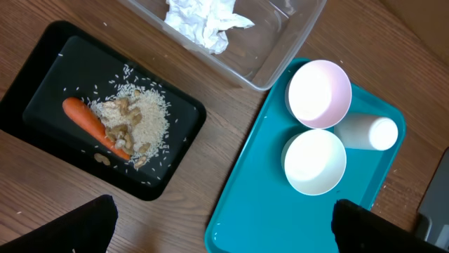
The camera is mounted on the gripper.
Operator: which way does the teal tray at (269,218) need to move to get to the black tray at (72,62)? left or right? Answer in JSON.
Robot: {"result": "left"}
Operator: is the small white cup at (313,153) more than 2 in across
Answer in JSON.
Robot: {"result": true}
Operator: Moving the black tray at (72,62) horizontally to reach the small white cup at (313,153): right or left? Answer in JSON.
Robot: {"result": "right"}
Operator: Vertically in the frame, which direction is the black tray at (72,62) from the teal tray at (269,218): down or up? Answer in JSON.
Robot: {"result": "up"}
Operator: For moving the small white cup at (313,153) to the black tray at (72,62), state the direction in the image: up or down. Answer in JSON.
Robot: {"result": "up"}
